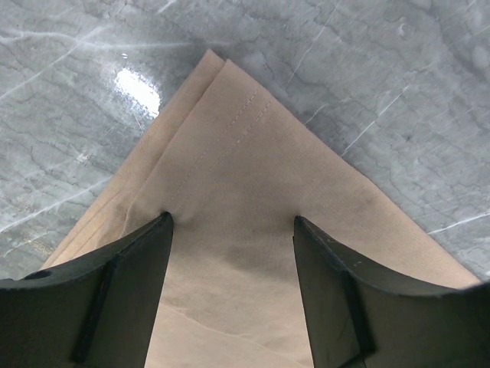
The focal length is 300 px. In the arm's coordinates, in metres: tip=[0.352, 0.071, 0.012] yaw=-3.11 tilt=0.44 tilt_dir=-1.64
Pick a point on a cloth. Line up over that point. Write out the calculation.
Cloth: pixel (230, 153)
Where the gripper would land: (232, 217)
Gap right in the image ≈ 0.000 m
Gap up in the image ≈ 0.033 m
Image right, in the arm's axes = (cos(yaw), sin(yaw)) = (cos(-3.11), sin(-3.11)) = (-1.000, -0.032)
Image up, in the arm's axes = (-sin(yaw), cos(yaw)) = (0.032, -1.000)
Move = gap right · image right + gap up · image up = 0.000 · (-1.000, -0.032) + 0.033 · (0.032, -1.000) = (0.001, -0.033) m
New position = tip + move = (0.352, 0.071) + (0.001, -0.033) = (0.353, 0.038) m
Length of the move = √(0.001² + (-0.033)²) = 0.033 m
Lined up before moving (within 0.02 m)? 0.033 ≥ 0.02, so no
